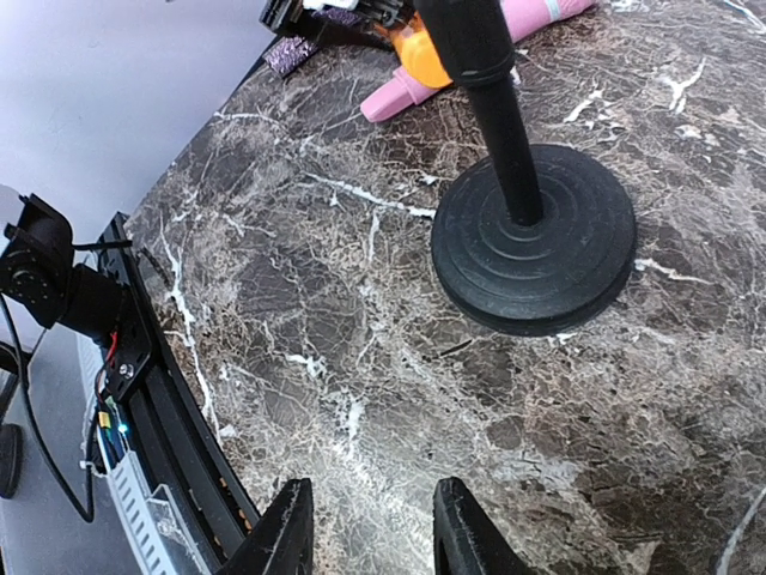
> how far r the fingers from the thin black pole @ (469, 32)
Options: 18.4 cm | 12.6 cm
12.6 cm
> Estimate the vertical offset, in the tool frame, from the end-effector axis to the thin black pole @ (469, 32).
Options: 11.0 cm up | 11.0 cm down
11.0 cm up
